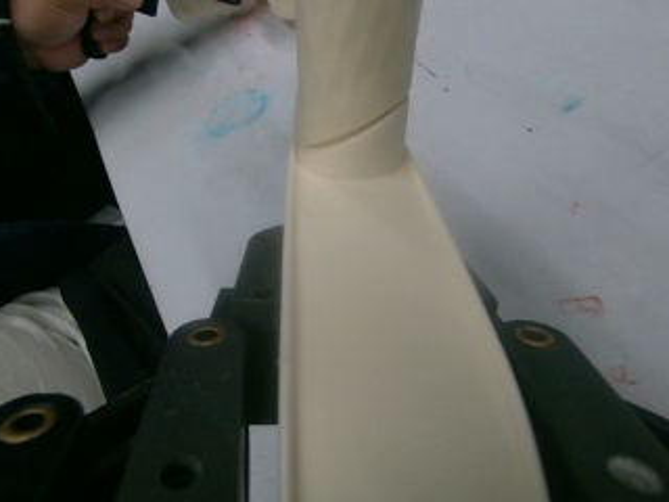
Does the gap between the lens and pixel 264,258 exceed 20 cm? no
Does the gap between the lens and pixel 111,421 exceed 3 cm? yes
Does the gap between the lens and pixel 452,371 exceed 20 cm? no
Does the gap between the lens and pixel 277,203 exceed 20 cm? yes
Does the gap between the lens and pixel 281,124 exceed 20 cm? yes
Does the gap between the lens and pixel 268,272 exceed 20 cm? no
